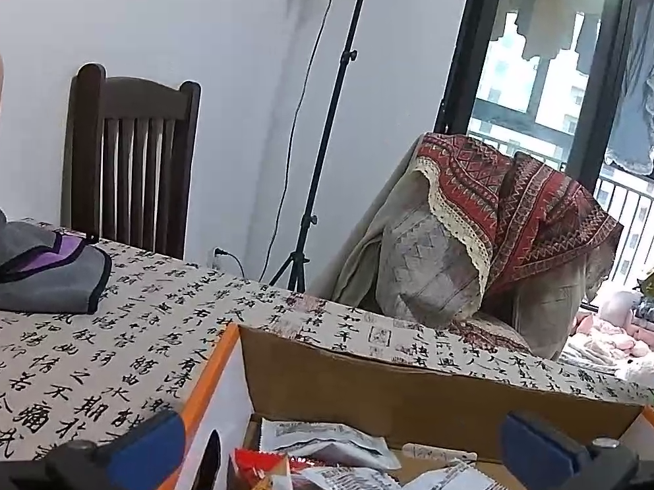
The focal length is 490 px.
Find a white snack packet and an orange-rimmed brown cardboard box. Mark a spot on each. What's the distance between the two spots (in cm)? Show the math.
White snack packet: pixel (327, 441), depth ≈ 29.1 cm
Orange-rimmed brown cardboard box: pixel (257, 373), depth ≈ 32.0 cm
Difference in the image plane ≈ 6.0 cm
Depth difference = 32.0 - 29.1 = 2.9 cm
Straight-line distance = sqrt(difference in the image plane^2 + depth difference^2) = sqrt(6.0^2 + 2.9^2) = 6.7 cm
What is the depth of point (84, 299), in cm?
40.5
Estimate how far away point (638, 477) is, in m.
0.082
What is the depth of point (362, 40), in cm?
149.7
